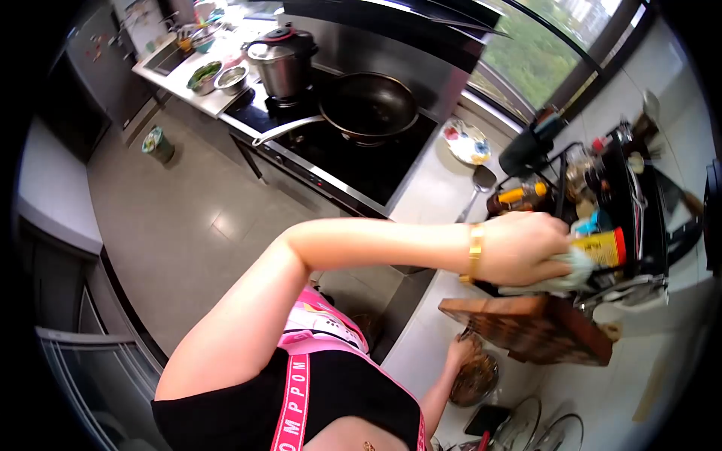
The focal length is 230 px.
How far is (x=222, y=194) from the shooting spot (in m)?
1.437

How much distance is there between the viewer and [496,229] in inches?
7.28

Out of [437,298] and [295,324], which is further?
[437,298]

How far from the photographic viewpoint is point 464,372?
1.760ft

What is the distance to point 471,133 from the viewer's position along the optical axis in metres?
0.826

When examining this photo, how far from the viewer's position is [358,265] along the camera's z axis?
0.240 meters

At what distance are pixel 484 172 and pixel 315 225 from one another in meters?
0.715

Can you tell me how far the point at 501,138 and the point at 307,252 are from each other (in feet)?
3.323

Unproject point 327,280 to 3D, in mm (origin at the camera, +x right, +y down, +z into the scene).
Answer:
(-248, 356, 1274)

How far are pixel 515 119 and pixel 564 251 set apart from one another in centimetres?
84.8

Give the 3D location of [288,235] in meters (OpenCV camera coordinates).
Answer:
(-0.100, 0.021, 0.266)

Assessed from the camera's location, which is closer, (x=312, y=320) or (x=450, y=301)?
(x=312, y=320)

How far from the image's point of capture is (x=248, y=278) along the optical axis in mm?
207

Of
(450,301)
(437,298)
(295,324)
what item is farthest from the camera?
(437,298)

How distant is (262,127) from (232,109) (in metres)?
0.369

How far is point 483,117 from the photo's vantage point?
832 mm

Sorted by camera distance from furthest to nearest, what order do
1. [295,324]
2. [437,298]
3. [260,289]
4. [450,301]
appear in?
[437,298] > [450,301] > [295,324] > [260,289]

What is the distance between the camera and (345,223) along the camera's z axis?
0.257m

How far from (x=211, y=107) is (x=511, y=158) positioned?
1244mm

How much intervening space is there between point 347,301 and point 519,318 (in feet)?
3.536

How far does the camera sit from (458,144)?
0.815 meters

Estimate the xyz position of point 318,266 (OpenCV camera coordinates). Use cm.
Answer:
(-5.9, 5.5, 25.5)
